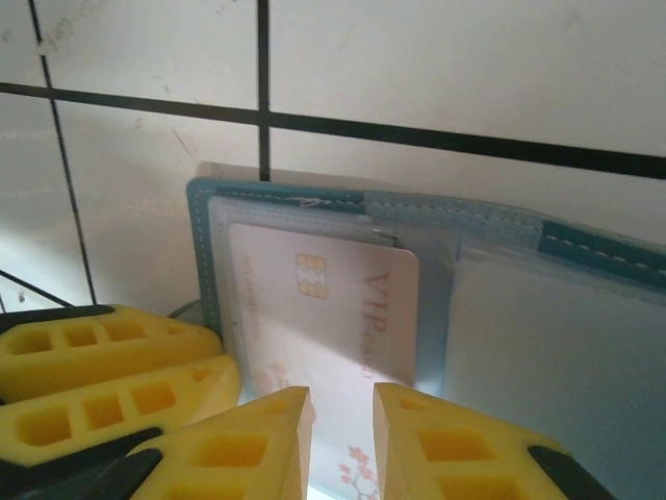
Along the gripper's forward direction, how far do the fingertips have left to the pale VIP card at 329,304 in m? No need to be exact. Number only.

0.02

What 3D move, in the hand's own frame, puts the fingertips on the card holder at 546,306 in m? No need to be exact. Number only. Count right and down and forward as positive.

0.04, -0.02, 0.01

